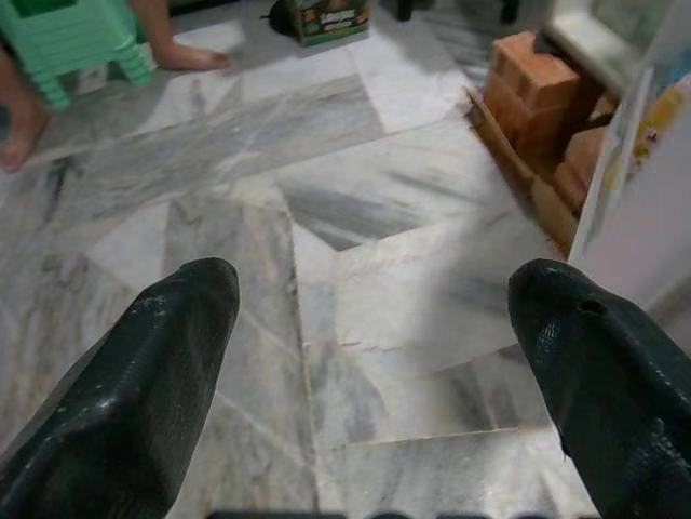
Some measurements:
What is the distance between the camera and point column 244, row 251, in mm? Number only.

963

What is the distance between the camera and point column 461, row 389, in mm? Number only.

756

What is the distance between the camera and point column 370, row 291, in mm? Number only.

878

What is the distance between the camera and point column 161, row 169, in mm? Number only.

1139

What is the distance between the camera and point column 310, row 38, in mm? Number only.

1337

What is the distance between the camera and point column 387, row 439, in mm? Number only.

728

